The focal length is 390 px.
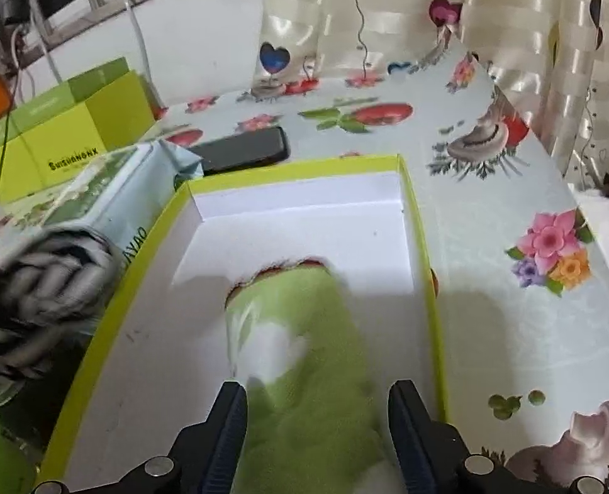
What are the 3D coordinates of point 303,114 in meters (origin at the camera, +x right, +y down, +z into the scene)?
(-0.002, -0.155, 0.433)

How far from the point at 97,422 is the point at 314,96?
447mm

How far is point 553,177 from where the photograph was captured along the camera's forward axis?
0.646 feet

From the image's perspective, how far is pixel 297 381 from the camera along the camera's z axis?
12.2 centimetres

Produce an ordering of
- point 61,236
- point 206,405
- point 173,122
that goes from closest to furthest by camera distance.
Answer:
1. point 61,236
2. point 206,405
3. point 173,122

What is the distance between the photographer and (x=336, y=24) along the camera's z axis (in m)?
0.43

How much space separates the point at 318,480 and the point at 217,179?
0.701 ft

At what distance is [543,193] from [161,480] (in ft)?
0.77

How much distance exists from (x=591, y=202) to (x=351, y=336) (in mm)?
455

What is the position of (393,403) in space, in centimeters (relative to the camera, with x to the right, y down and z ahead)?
(2.6, 4.5, 10.3)

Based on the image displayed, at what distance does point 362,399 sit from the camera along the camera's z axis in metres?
0.12

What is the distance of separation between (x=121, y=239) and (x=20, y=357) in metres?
0.12

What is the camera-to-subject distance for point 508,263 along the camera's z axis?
0.623 ft

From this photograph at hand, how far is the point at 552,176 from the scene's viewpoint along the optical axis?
197mm

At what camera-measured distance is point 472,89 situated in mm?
323

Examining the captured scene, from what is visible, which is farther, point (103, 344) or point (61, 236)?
point (103, 344)

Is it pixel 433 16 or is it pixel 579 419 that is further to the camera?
pixel 433 16

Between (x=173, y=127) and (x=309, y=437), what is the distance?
49.4 centimetres

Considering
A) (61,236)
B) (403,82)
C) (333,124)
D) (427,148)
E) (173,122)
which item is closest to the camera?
(61,236)

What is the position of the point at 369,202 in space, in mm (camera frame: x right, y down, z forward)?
(43, -30, 256)

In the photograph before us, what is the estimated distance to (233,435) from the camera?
0.09 m

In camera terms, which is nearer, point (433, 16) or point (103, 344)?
point (103, 344)

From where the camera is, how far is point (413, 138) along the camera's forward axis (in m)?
0.33
